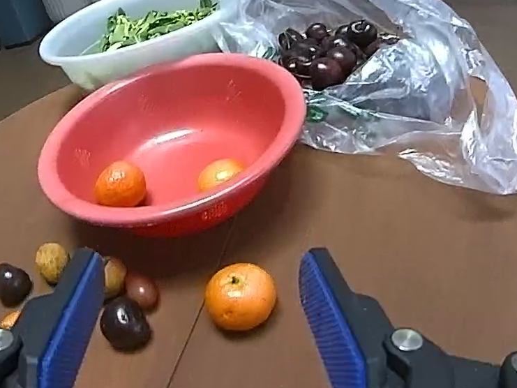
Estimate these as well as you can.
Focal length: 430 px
1. If only a small patch of counter is free, is the red bowl at (169,119) the better one to put there rather than the orange at (239,299)?
no
2. Suppose a robot must pull the red bowl at (169,119), not push it, so it ends up further off-centre in the image. Which side of the red bowl at (169,119) should the gripper hold, left or right?
left
3. Should the robot plan a narrower path for the red bowl at (169,119) than for the orange at (239,299)?
no
